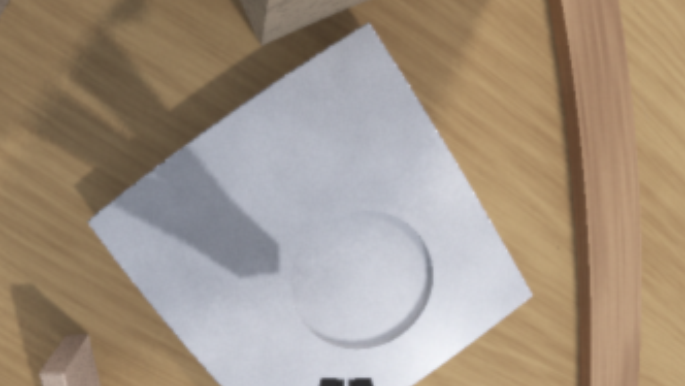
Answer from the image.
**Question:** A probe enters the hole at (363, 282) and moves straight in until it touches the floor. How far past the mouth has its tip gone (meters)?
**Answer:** 0.004 metres.

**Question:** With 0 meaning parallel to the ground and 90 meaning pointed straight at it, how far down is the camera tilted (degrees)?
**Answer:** 77 degrees.

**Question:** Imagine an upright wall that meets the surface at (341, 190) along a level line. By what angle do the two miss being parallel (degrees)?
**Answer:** 90 degrees.

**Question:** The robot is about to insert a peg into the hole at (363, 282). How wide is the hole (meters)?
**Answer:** 0.053 metres.

